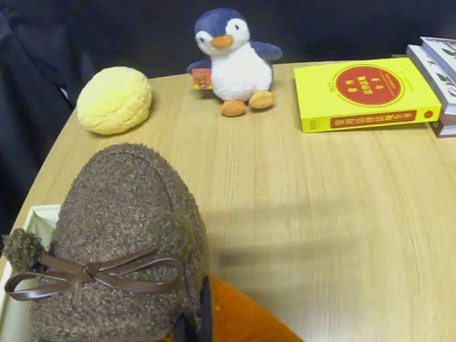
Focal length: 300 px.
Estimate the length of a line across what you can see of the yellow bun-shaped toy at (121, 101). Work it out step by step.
Physical span ≈ 15.5 cm
Opposite edges: (78, 101), (151, 101)
Span in pixels = 151 - 78 = 73 px
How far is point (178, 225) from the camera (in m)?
0.137
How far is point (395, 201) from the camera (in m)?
0.376
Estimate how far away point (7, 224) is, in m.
0.911
